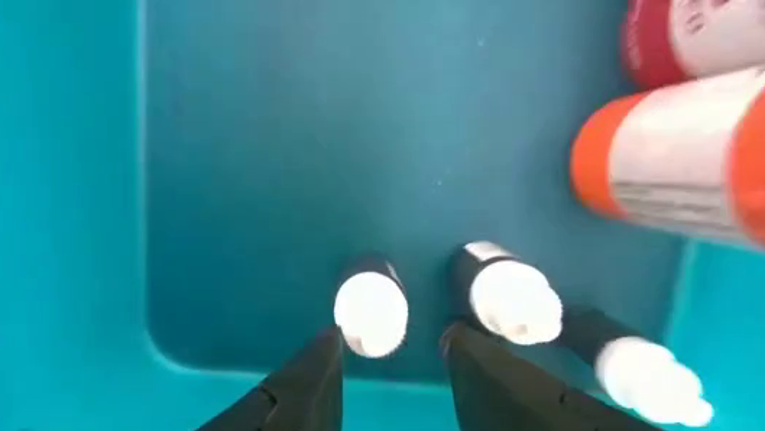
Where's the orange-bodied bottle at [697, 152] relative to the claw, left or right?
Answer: right
